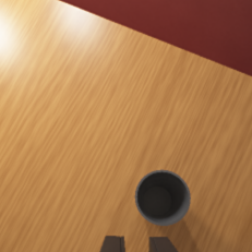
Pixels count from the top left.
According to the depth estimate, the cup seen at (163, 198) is 49 centimeters from the camera.
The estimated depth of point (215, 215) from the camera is 48 centimeters.
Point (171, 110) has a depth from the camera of 53 centimeters.
